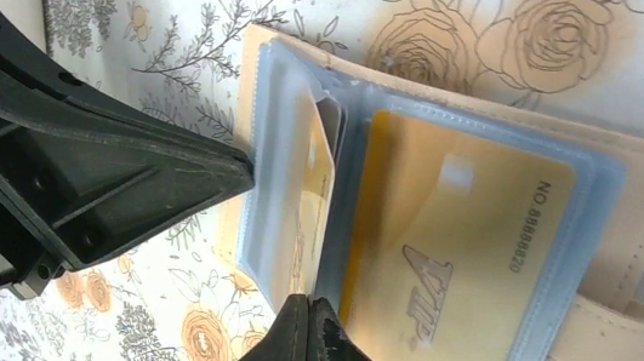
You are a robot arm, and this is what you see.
Q: Moving sideways at a steady speed, the gold credit card seen at <463, 199> would exit the picture quickest by heading which way, left or right?
A: right
Q: To guide a person at the camera from the tan strap seen at <605, 339> to the gold credit card seen at <463, 199>, do I say go left or right?
A: left
